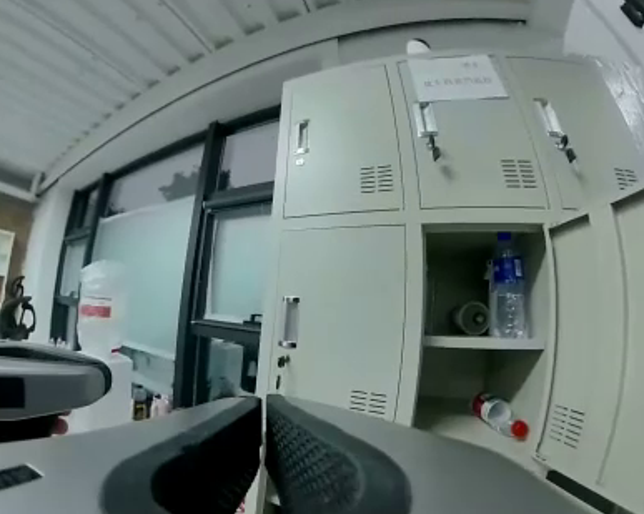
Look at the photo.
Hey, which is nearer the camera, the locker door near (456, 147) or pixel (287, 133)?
The locker door near (456, 147) is closer to the camera.
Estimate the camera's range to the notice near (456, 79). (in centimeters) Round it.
Approximately 54 cm.
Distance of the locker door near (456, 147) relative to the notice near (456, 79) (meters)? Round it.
0.21 m or so.
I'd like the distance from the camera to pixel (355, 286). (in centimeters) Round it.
Somewhere near 50 cm.
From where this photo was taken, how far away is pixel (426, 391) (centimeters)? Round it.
78 cm, roughly.
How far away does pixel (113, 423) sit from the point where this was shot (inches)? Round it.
I'd estimate 35 in.
